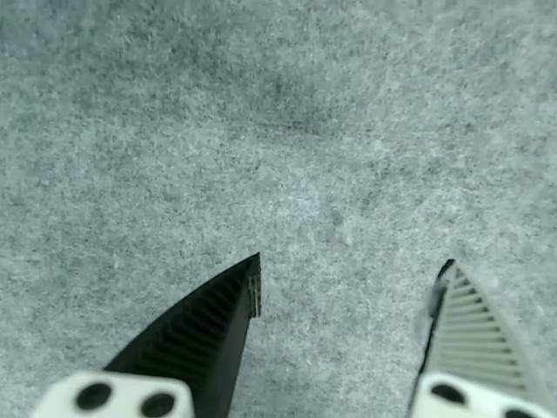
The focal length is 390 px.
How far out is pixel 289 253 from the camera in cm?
17.8

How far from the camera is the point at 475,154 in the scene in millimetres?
157

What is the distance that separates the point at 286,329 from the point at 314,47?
12.9 centimetres

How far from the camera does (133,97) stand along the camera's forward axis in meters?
0.153

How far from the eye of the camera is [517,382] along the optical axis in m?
0.077

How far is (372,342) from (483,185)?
0.091m

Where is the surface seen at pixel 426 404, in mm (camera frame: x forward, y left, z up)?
(69, -26, -34)

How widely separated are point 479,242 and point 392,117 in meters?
0.069

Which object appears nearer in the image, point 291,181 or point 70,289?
point 291,181

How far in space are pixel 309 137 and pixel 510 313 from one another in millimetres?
127

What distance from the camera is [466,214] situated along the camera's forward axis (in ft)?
0.547

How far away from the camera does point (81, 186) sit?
169 millimetres

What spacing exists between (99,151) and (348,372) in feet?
0.520

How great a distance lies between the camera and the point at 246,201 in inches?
6.64

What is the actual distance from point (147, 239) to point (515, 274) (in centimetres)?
16.6

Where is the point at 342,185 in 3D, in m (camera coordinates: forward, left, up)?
(0.164, -0.027, 0.010)

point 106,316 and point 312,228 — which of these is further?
point 106,316

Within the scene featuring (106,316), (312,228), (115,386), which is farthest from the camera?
(106,316)

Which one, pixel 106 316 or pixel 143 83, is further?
pixel 106 316

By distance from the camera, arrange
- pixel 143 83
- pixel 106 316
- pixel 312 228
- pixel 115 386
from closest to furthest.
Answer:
pixel 115 386
pixel 143 83
pixel 312 228
pixel 106 316

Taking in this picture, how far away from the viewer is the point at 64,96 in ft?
0.506

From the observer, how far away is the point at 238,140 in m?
0.159

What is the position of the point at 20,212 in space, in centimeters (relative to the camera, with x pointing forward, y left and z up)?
(17.5, 11.4, -0.1)
